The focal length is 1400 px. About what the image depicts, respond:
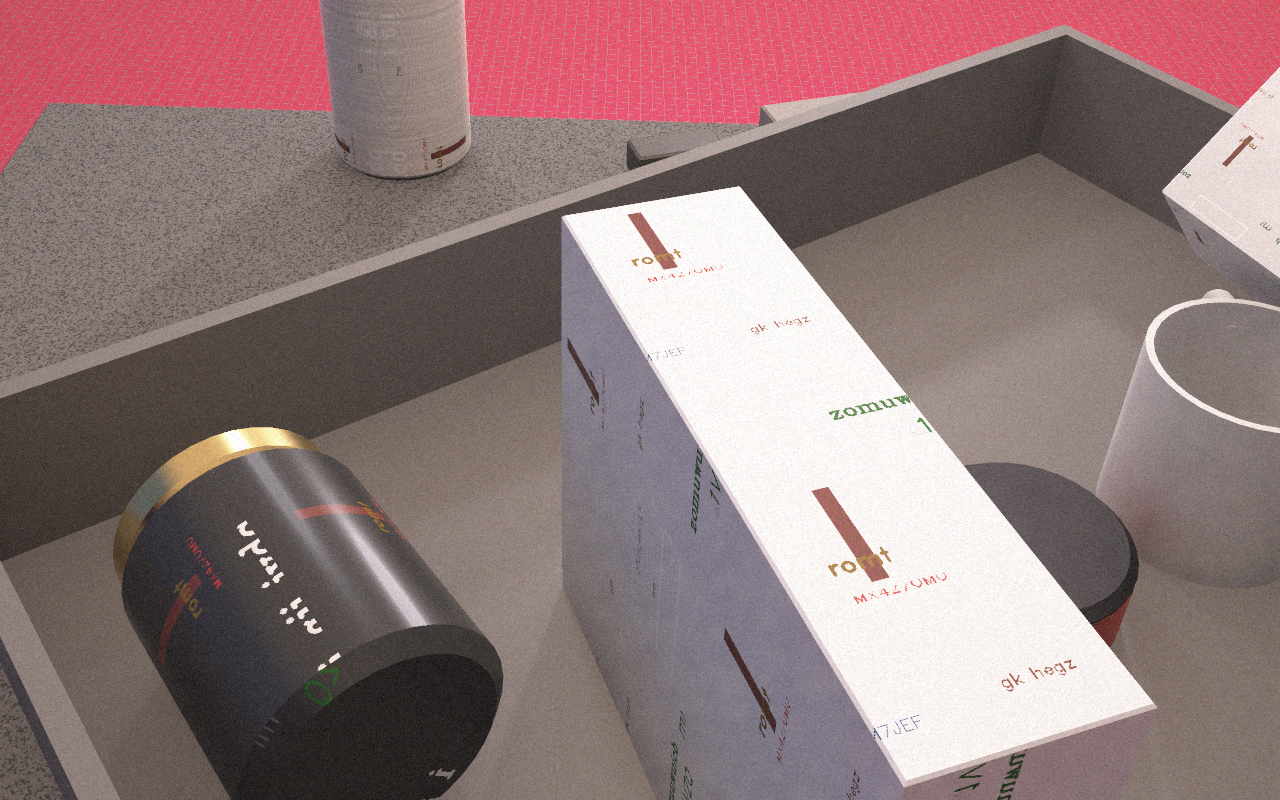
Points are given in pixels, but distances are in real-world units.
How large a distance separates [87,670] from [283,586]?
0.421 feet

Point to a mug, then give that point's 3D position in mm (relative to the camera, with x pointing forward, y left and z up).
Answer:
(1198,454), at (510, -203, -20)

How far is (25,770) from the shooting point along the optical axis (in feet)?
1.519

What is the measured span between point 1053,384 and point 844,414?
1.016 feet

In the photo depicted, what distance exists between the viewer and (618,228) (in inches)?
16.55

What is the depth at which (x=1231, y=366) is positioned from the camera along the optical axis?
571 mm

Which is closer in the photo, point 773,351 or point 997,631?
point 997,631

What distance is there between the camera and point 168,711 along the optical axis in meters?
0.480

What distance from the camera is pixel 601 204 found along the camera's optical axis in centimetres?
61.6

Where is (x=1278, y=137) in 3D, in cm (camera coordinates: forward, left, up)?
(54.4, -24.7, 10.2)

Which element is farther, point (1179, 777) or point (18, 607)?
point (1179, 777)

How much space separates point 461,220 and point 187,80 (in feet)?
6.310

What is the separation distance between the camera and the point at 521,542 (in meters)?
0.547

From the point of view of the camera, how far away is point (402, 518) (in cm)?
55.5

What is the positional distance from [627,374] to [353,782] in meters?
0.147

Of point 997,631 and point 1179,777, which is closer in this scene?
point 997,631

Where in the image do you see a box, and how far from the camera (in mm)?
(800, 544), 321 mm

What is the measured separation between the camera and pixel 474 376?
2.053 ft

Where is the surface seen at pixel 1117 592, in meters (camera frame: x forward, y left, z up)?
(0.491, -0.167, -0.067)
